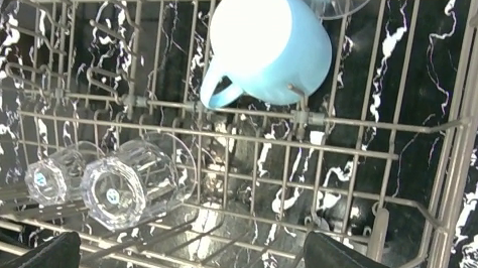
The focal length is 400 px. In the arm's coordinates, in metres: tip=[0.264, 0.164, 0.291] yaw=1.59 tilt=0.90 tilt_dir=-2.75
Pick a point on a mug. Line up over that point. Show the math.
Mug: pixel (270, 43)
Spot straight below the gripper: (310, 193)
Gap right in the image ~ -0.002 m
Gap up in the image ~ 0.109 m
Image right, in the arm's axes = (cos(yaw), sin(yaw)) = (cos(1.59), sin(1.59)) = (-0.019, 1.000)
Image up, in the arm's axes = (-sin(yaw), cos(yaw)) = (-1.000, -0.019)
Move = gap right * image right + gap up * image up = -0.002 * (-0.019, 1.000) + 0.109 * (-1.000, -0.019) = (-0.109, -0.004) m
New position = tip + move = (0.264, 0.164) + (-0.109, -0.004) = (0.155, 0.160) m
Length of the move = sqrt((-0.109)**2 + (-0.004)**2) = 0.109 m
Already lined up (within 0.02 m)? 0.109 >= 0.02, so no
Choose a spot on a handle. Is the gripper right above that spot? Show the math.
Handle: pixel (210, 81)
Spot straight below the gripper: (310, 193)
Gap right in the image ~ -0.059 m
Gap up in the image ~ 0.096 m
Image right, in the arm's axes = (cos(yaw), sin(yaw)) = (cos(1.59), sin(1.59)) = (-0.019, 1.000)
Image up, in the arm's axes = (-sin(yaw), cos(yaw)) = (-1.000, -0.019)
Move = gap right * image right + gap up * image up = -0.059 * (-0.019, 1.000) + 0.096 * (-1.000, -0.019) = (-0.095, -0.061) m
New position = tip + move = (0.264, 0.164) + (-0.095, -0.061) = (0.169, 0.103) m
Length of the move = sqrt((-0.095)**2 + (-0.061)**2) = 0.113 m
Lined up (within 0.02 m)? 0.113 >= 0.02, so no
